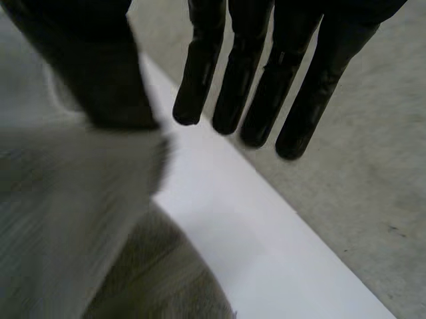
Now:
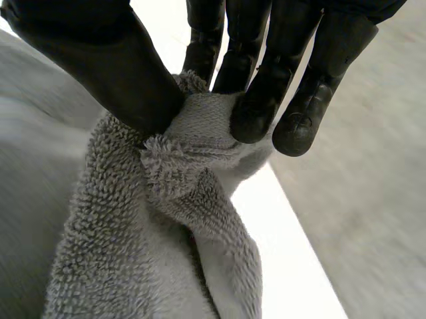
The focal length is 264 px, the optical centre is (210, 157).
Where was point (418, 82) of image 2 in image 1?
out of view
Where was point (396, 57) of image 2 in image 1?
out of view
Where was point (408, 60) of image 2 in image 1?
out of view
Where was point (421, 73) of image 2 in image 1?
out of view
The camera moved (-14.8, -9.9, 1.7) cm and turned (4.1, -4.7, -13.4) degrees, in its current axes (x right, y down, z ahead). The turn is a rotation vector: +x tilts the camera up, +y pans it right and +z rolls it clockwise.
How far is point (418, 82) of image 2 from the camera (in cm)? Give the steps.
In image 1: out of view, so can't triangulate
Estimated depth ≈ 49.8 cm
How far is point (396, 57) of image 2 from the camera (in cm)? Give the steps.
In image 1: out of view, so can't triangulate
Estimated depth ≈ 52.6 cm
